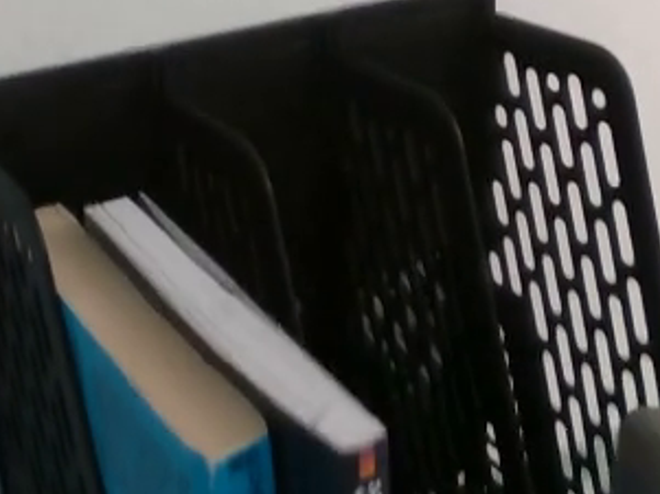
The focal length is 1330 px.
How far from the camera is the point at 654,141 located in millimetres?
728

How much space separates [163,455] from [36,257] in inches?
3.90

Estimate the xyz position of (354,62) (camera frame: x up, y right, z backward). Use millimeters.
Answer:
(79, 11, -569)

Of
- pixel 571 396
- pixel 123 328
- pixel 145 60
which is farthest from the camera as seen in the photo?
pixel 571 396

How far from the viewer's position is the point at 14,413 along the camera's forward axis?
524 millimetres

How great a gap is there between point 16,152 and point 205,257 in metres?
0.110

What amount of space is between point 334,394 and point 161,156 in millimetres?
214

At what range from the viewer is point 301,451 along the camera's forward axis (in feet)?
1.126

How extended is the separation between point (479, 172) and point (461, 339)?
0.097m

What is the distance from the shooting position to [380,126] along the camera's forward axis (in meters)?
0.567

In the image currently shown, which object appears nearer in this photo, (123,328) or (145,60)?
(123,328)

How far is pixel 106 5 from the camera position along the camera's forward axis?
1.729 feet

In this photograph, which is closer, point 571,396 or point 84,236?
point 84,236

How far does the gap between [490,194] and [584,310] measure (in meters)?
0.073

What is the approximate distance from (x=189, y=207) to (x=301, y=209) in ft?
0.272

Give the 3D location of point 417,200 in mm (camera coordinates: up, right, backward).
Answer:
(19, 37, -563)

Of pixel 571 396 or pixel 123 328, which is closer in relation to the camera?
pixel 123 328

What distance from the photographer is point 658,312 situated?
1.770 ft

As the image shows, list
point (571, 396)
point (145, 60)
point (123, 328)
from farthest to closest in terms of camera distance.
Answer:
1. point (571, 396)
2. point (145, 60)
3. point (123, 328)

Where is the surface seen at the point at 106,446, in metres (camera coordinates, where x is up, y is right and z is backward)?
(-0.064, -0.072, -0.427)

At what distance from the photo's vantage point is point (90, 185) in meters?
0.533

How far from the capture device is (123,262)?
0.451m

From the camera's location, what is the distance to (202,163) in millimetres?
514
